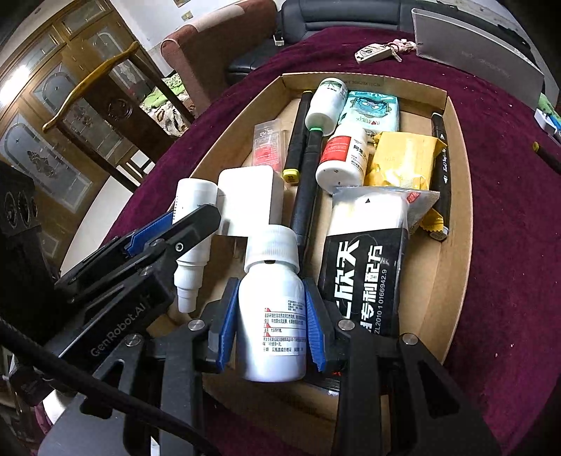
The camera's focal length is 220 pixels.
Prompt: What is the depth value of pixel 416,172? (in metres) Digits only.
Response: 0.114

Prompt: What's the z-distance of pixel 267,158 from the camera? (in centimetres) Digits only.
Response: 17.8

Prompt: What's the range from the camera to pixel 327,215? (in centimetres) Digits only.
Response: 15.1

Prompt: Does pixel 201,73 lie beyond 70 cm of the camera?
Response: Yes

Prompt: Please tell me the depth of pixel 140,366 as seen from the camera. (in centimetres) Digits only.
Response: 5.4

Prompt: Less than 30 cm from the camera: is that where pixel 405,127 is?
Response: Yes

